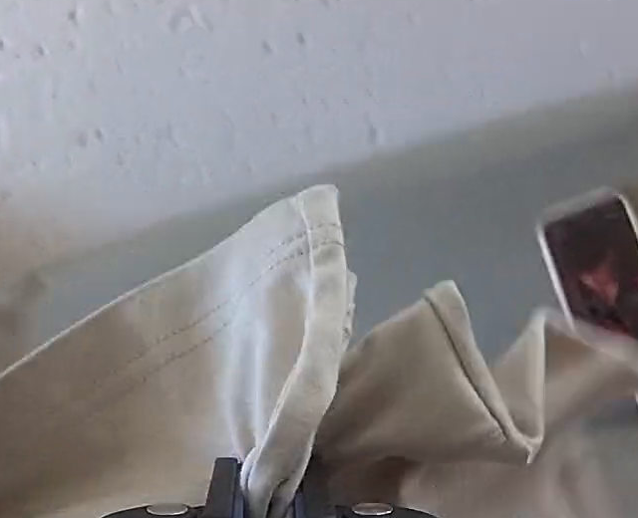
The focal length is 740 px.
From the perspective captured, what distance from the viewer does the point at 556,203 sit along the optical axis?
587mm

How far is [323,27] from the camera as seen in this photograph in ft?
2.301

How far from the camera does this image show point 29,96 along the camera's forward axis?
0.795 meters

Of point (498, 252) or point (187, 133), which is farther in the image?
point (187, 133)

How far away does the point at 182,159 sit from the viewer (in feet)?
2.575

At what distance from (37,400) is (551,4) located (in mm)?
619

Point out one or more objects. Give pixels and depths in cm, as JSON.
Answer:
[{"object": "phone", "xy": [611, 291], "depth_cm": 55.7}]

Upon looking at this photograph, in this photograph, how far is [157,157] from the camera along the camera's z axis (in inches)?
31.09

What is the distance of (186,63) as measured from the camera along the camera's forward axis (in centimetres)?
74.4

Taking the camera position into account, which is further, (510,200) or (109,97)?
(109,97)

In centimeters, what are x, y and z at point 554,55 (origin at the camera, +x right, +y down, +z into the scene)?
(22.2, -19.4, 66.1)

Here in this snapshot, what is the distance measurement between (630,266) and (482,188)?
0.139m

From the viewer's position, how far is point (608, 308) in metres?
0.556

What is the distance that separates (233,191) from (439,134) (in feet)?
0.737

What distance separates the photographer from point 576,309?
22.38 inches

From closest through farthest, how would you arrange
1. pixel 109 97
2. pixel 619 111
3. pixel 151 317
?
pixel 151 317
pixel 619 111
pixel 109 97

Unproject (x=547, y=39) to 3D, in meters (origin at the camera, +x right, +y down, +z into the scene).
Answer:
(0.215, -0.208, 0.657)

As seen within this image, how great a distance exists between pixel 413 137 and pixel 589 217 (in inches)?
8.38
